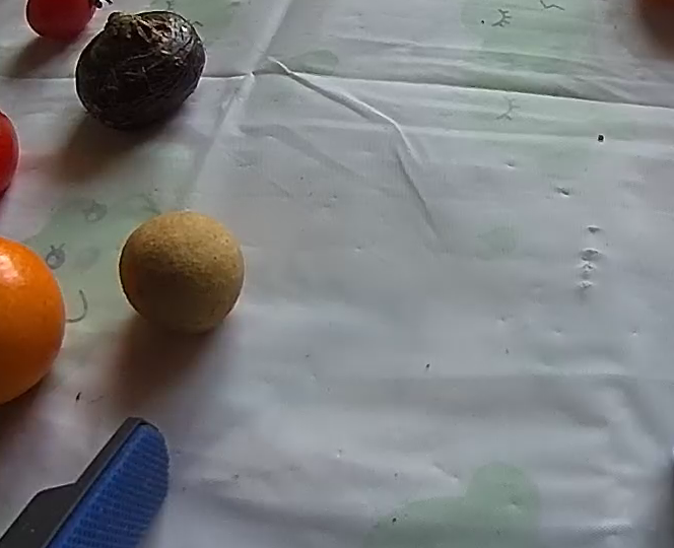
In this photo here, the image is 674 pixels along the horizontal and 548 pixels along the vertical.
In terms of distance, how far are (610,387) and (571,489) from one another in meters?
0.02

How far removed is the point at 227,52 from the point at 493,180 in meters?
0.10

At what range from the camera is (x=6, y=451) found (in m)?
0.12

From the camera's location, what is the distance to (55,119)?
18.5 centimetres

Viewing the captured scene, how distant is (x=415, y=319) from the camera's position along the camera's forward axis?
0.13m

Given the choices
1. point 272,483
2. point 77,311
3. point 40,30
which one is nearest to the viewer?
point 272,483

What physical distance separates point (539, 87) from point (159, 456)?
13.5cm

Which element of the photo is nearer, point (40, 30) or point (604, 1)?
point (604, 1)

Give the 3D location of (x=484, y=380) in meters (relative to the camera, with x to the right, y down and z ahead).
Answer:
(0.028, 0.021, 0.118)

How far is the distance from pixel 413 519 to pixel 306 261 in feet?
0.20

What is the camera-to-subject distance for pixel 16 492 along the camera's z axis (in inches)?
4.63

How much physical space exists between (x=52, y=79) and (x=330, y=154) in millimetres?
116

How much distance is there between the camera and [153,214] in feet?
0.51

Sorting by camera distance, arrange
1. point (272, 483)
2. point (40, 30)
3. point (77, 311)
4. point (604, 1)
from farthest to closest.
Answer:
point (40, 30) > point (604, 1) > point (77, 311) > point (272, 483)

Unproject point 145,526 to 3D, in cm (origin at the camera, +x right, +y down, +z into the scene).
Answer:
(-3.6, 4.6, 10.5)

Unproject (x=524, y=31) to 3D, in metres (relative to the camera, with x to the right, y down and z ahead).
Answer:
(0.057, -0.076, 0.178)

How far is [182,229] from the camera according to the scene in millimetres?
123

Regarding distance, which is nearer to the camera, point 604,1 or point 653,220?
point 653,220

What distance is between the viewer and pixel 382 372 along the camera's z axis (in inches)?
4.83

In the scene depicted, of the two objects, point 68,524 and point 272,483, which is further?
point 272,483

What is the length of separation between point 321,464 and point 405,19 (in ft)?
0.46

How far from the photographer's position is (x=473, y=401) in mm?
116

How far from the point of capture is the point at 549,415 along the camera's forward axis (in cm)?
11.2
